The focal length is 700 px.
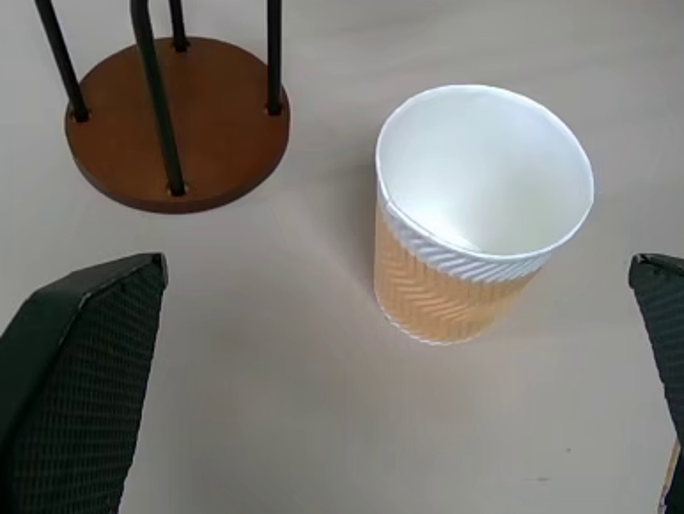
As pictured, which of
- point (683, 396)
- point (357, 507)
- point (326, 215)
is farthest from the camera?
point (326, 215)

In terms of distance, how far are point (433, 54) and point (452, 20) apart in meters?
0.031

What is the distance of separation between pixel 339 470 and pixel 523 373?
8.4 cm

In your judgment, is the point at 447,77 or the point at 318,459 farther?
the point at 447,77

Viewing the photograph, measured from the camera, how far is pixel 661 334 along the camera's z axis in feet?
0.323

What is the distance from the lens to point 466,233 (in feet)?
0.970

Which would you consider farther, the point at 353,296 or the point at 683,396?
the point at 353,296

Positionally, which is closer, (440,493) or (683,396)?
(683,396)

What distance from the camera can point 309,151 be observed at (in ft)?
1.082

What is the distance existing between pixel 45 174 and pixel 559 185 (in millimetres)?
222

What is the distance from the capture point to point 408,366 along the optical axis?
0.920 feet

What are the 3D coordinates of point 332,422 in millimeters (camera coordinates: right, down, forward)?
(-4, 63, 268)

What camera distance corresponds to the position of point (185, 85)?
0.338 metres

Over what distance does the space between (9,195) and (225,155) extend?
3.86 inches

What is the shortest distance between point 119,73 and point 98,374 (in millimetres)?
293

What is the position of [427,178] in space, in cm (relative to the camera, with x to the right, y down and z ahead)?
(3.3, -3.1, 27.1)

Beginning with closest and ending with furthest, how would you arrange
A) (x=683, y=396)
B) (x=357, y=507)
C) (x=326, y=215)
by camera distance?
1. (x=683, y=396)
2. (x=357, y=507)
3. (x=326, y=215)

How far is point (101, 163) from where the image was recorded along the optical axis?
310 millimetres

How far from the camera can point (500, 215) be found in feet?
0.908

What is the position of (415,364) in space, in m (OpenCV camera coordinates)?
(0.029, 0.043, 0.281)

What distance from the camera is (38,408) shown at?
64mm

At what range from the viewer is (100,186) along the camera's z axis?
30.7 centimetres

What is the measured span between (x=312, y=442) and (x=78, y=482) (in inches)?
7.74
